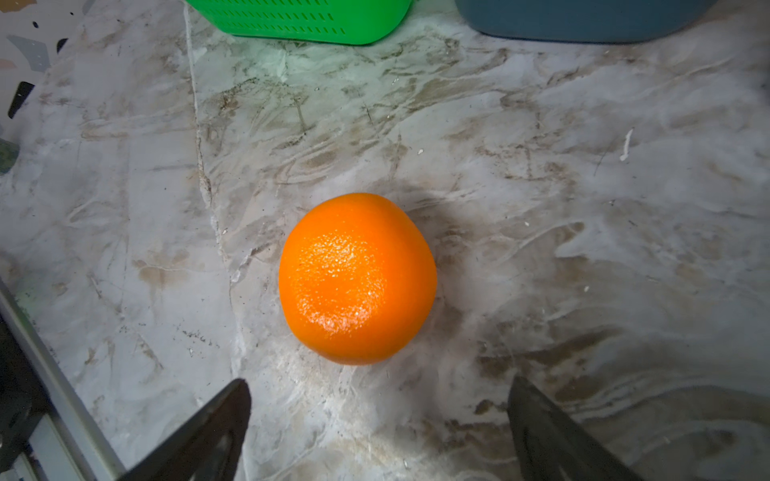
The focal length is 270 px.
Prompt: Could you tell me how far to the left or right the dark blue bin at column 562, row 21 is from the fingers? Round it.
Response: Right: 10 cm

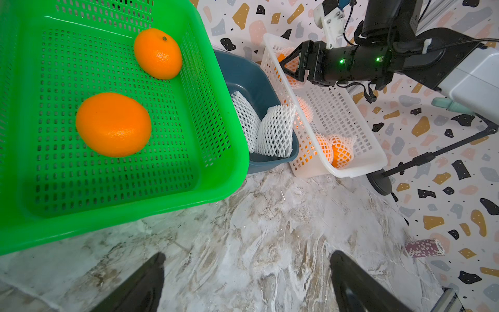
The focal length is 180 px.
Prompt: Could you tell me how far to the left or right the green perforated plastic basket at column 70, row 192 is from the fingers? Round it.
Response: Left: 20 cm

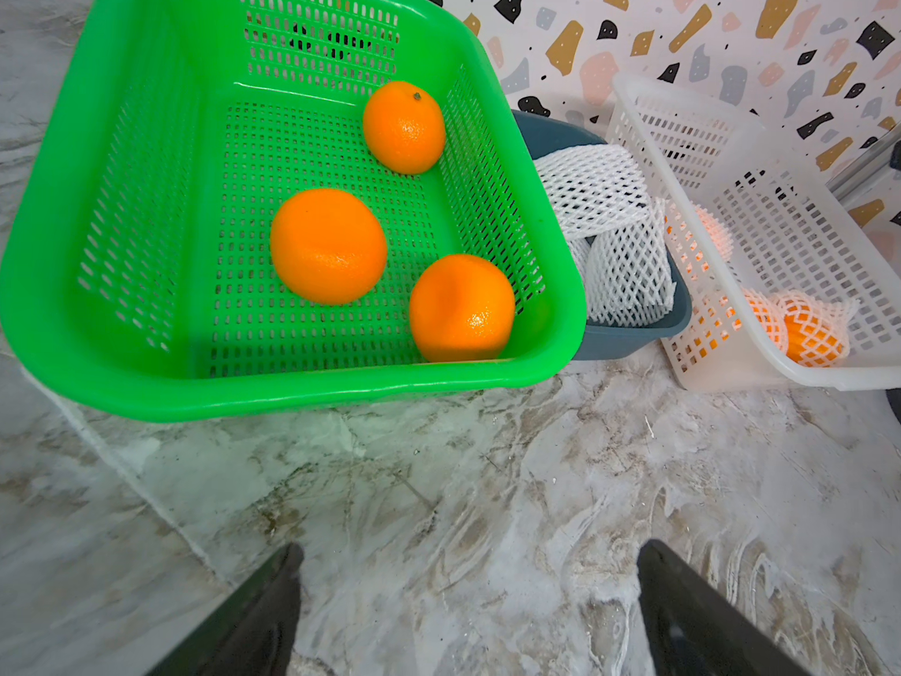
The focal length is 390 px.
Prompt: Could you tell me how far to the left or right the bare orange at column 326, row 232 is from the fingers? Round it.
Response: Left: 9 cm

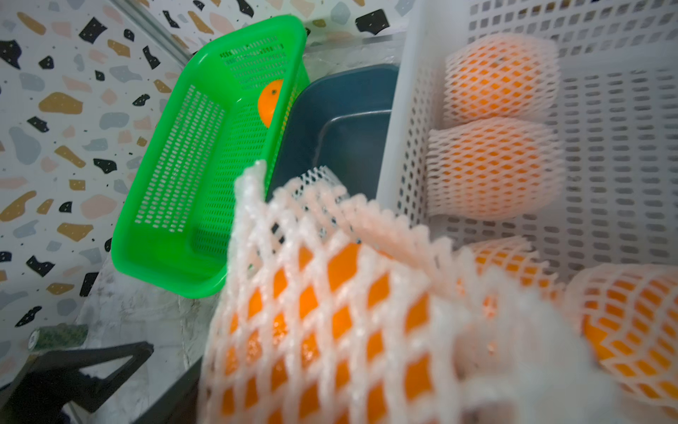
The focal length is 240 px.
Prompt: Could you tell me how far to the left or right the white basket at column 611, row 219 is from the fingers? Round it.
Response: Right: 23 cm

